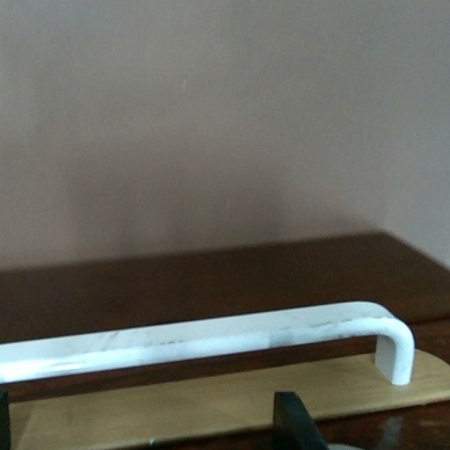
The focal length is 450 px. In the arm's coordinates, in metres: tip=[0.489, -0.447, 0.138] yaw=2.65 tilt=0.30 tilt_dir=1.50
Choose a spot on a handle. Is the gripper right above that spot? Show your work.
Handle: pixel (179, 348)
Going straight down, the gripper lands at: (140, 413)
Gap right in the picture ≈ 0.014 m
Gap up in the picture ≈ 0.028 m
Picture right, in the arm's axes = (cos(yaw), sin(yaw)) = (cos(2.65), sin(2.65)) = (-0.882, 0.472)
Picture up, in the arm's axes = (-sin(yaw), cos(yaw)) = (-0.472, -0.882)
Move = gap right × picture right + gap up × picture up = 0.014 × (-0.882, 0.472) + 0.028 × (-0.472, -0.882) = (-0.026, -0.018) m
Target = tip + move = (0.489, -0.447) + (-0.026, -0.018) = (0.463, -0.465) m
Distance to move = √((-0.026)² + (-0.018)²) = 0.032 m
Lined up (within 0.02 m)? 0.032 ≥ 0.02, so no
